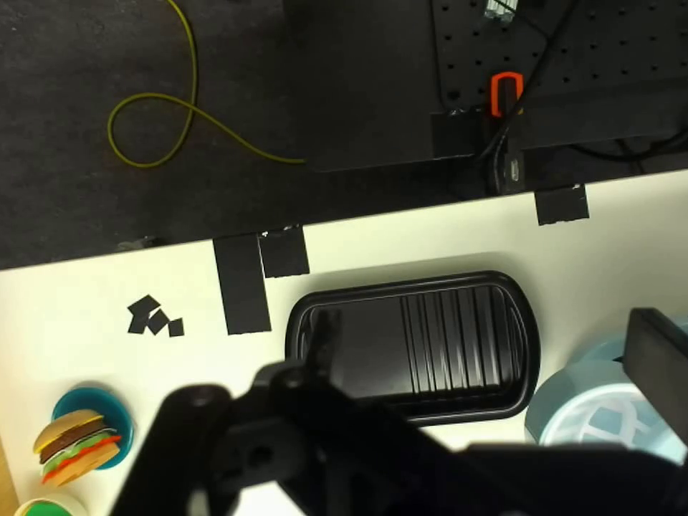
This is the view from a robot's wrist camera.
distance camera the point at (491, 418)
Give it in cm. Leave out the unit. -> 54.9
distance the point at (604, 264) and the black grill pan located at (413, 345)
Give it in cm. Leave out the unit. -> 21.6
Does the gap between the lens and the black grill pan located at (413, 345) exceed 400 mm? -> Yep
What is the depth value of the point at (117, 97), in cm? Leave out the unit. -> 152.2
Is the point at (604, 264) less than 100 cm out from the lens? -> Yep
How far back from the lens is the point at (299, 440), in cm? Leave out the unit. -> 10.8
